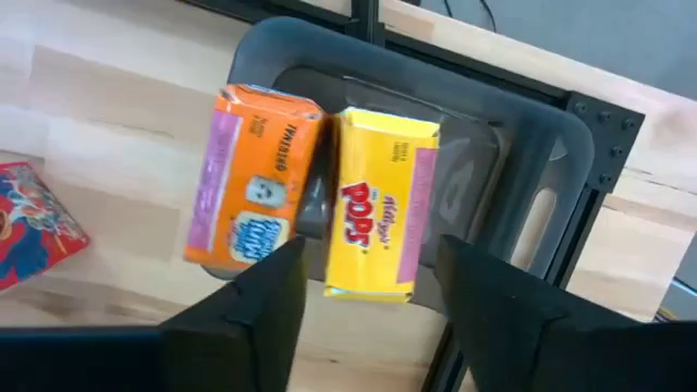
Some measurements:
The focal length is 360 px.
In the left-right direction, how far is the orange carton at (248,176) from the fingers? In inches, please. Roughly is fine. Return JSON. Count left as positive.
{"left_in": 2}
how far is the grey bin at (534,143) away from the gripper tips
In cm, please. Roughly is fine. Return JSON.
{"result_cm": 20}
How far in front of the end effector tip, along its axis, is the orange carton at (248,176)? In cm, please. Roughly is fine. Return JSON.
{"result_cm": 3}
